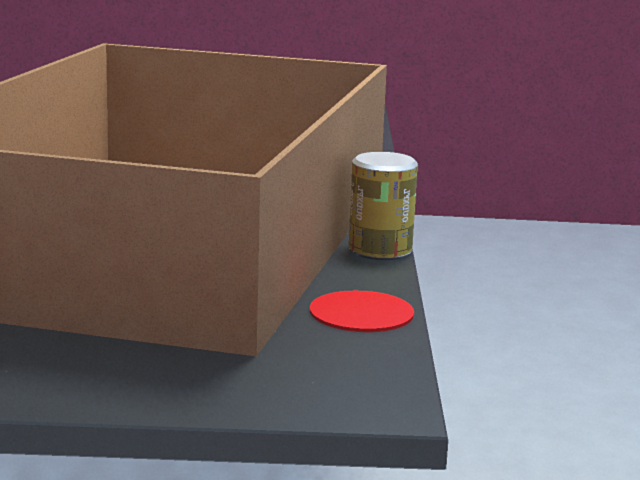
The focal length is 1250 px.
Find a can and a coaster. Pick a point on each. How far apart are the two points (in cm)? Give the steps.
Can: pixel (382, 205), depth ≈ 139.6 cm
Coaster: pixel (361, 311), depth ≈ 125.4 cm
Offset across the image ≈ 11.4 cm
Depth offset = 139.6 - 125.4 = 14.2 cm
Straight-line distance = √(offset across the image² + depth offset²) = √(11.4² + 14.2²) = 18.2 cm
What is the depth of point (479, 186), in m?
4.212
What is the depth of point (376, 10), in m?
4.049
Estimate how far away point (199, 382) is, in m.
1.090
